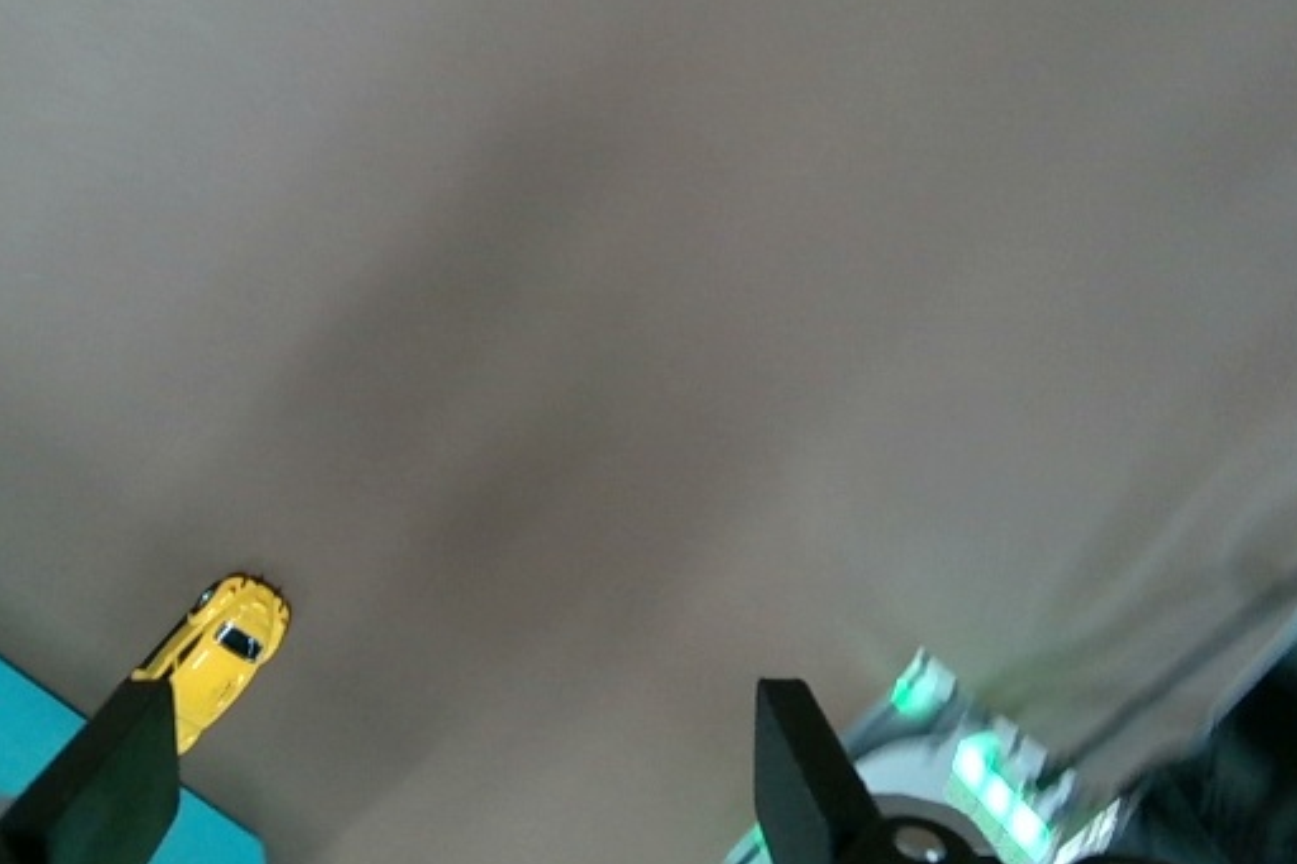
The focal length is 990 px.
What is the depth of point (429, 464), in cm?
52.6
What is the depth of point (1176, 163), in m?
0.586
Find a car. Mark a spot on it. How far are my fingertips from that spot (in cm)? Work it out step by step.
Where the fingertips would meet: at (468, 696), depth ≈ 16.4 cm
Car: at (231, 632), depth ≈ 49.7 cm
Ahead = object depth − fingertip depth = 49.7 − 16.4 = 33.3 cm
Right of the fingertips ≈ -14.1 cm
Down from the fingertips ≈ 9.4 cm
Total distance = √(ahead² + right² + down²) = √(33.3² + (-14.1)² + 9.4²) = 37.4 cm
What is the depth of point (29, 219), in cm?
44.7
